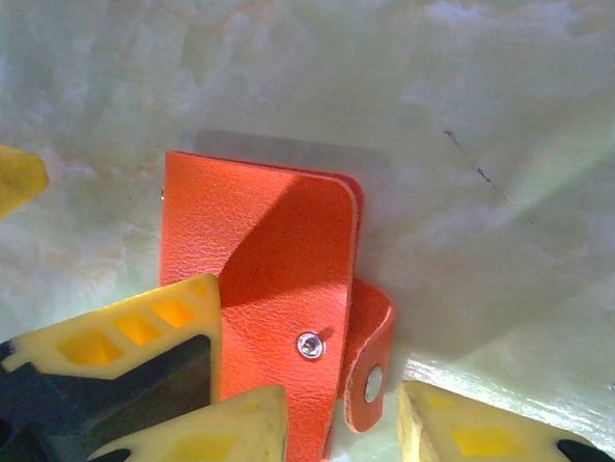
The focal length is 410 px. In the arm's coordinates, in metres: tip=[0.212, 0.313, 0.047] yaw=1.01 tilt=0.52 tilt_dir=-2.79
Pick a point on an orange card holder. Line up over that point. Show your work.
Orange card holder: pixel (273, 228)
Where the gripper would land: (377, 362)
Error right in the picture ≈ -0.029 m
Error up in the picture ≈ 0.039 m
Picture right, in the arm's axes = (cos(yaw), sin(yaw)) = (cos(1.01), sin(1.01)) = (0.532, 0.847)
Picture up, in the arm's axes = (-sin(yaw), cos(yaw)) = (-0.847, 0.532)
Move = error right × picture right + error up × picture up = -0.029 × (0.532, 0.847) + 0.039 × (-0.847, 0.532) = (-0.048, -0.004) m
New position = tip + move = (0.212, 0.313) + (-0.048, -0.004) = (0.164, 0.309) m
Length of the move = √((-0.048)² + (-0.004)²) = 0.048 m
Lined up already (within 0.02 m)? 0.048 ≥ 0.02, so no
